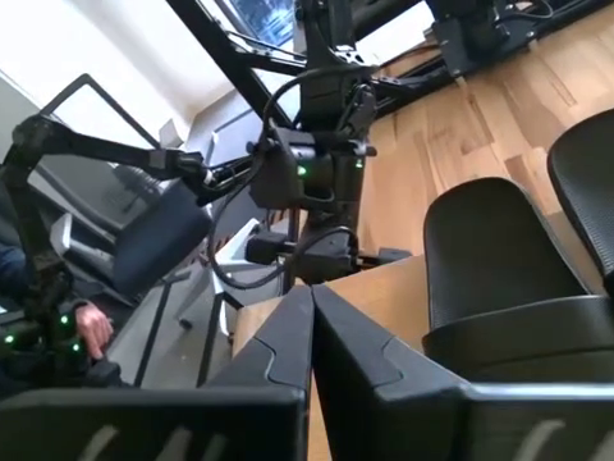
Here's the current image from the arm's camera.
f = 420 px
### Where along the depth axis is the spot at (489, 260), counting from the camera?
about 30.1 cm

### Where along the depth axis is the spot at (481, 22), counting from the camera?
about 65.7 cm

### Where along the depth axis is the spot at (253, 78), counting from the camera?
about 72.6 cm

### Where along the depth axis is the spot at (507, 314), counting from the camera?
about 21.5 cm

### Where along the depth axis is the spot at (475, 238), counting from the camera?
about 31.9 cm

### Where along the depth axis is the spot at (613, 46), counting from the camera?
about 57.2 cm

